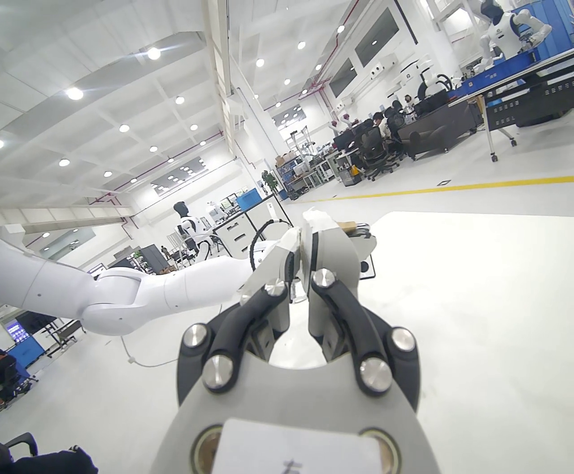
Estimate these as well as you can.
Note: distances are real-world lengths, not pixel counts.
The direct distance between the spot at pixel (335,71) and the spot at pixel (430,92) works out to 4.3 m.
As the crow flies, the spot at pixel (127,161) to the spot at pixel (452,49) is 8.9 m.
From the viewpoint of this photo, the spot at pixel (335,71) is 6.8 m away.
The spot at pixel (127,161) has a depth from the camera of 5.4 m.
